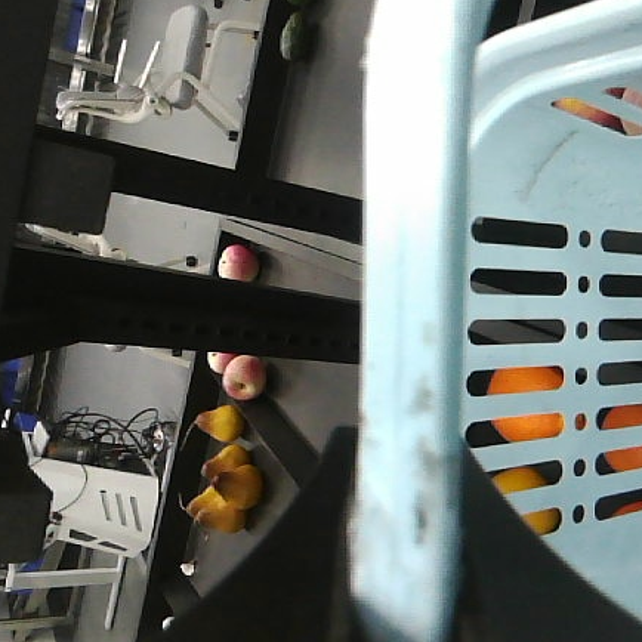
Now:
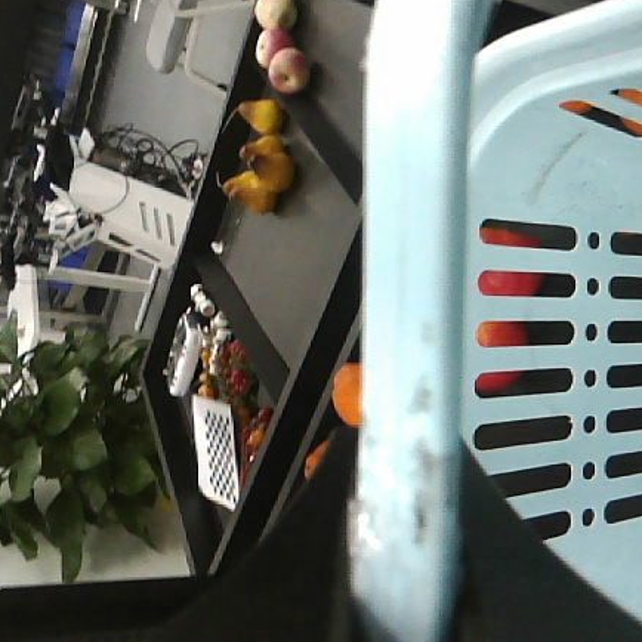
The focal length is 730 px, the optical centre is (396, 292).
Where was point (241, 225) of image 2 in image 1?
[211, 544]
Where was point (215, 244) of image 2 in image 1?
[184, 567]
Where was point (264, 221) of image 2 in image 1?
[235, 539]
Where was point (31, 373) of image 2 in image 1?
out of view
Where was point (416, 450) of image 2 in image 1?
moved
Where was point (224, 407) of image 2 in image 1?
out of view
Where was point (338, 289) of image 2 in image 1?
hidden
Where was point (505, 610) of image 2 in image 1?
on the gripper
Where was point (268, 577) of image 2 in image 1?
on the gripper
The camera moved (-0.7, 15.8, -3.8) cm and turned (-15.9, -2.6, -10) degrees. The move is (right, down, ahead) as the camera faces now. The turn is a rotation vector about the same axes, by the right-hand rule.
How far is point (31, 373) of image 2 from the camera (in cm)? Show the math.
Match in image 1: out of view, so can't triangulate
Depth: about 254.7 cm
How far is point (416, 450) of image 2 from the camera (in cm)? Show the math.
Match in image 1: it moved, so can't triangulate
Depth: about 8.1 cm
